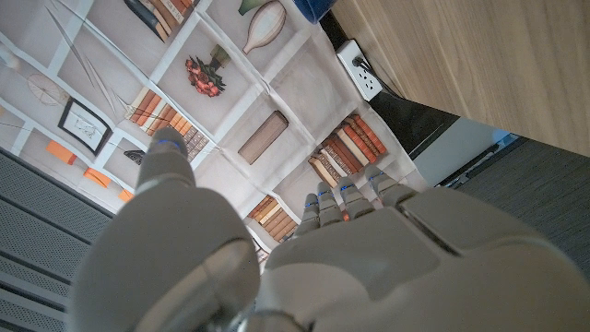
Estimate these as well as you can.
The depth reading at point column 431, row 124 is 61.9 centimeters.
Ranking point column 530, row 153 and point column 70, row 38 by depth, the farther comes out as point column 530, row 153.
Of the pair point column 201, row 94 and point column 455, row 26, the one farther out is point column 201, row 94.
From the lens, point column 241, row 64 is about 50.0 centimeters away.
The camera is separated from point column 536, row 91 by 19.2 centimeters.
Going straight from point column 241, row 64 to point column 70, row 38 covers 37.9 centimeters.
